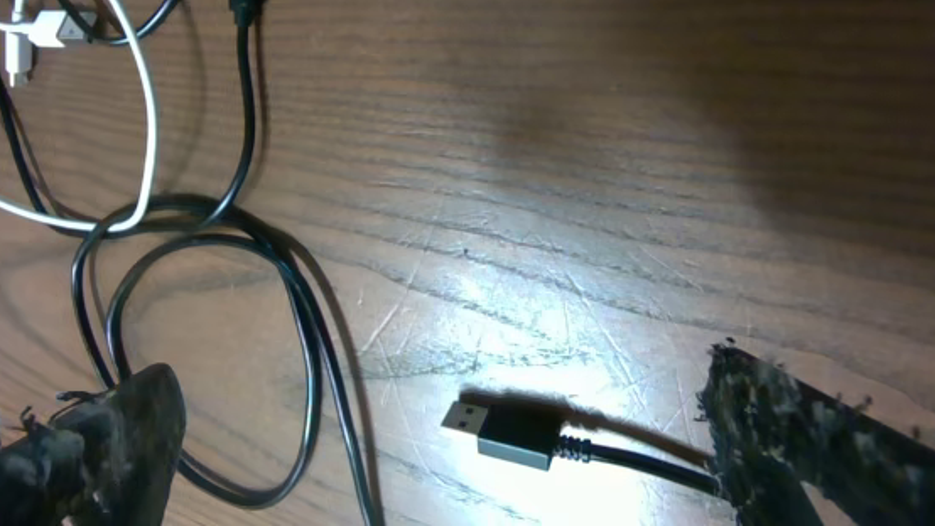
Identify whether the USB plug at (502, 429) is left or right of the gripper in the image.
right
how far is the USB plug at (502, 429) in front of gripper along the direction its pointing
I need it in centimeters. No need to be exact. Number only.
5
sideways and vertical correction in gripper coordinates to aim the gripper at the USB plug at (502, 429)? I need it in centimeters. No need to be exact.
2 to the right, 5 down
